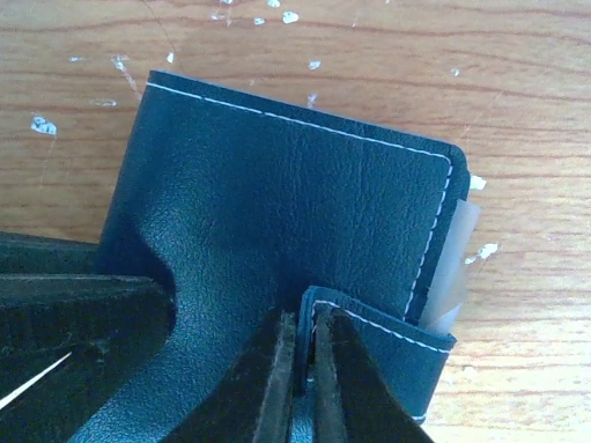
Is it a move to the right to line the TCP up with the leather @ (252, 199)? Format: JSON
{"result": false}
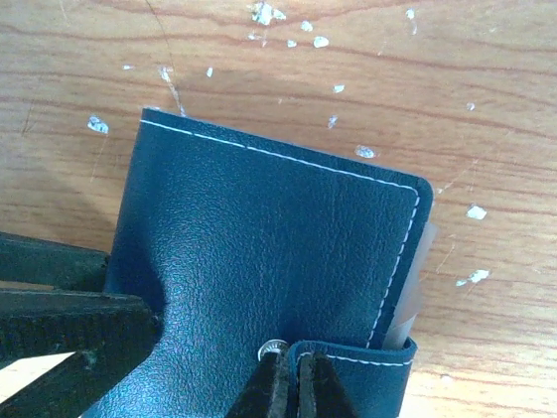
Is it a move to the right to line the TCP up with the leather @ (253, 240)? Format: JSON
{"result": false}
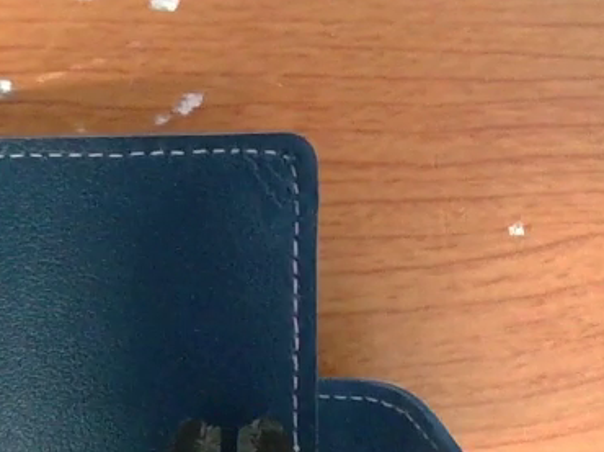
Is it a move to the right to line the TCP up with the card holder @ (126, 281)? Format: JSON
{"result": false}
